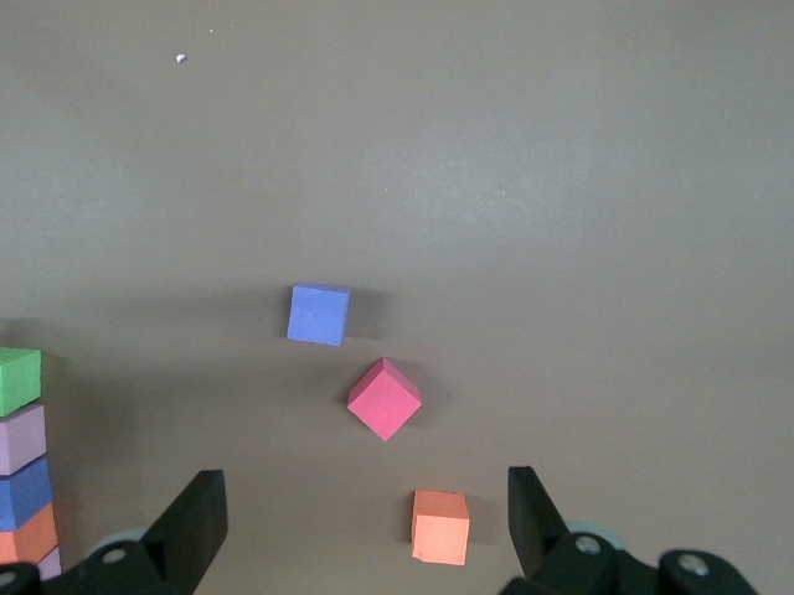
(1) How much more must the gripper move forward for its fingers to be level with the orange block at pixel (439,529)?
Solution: 14.3 inches
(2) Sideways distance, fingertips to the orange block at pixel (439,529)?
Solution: 2.4 inches to the right
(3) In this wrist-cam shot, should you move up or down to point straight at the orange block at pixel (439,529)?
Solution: down
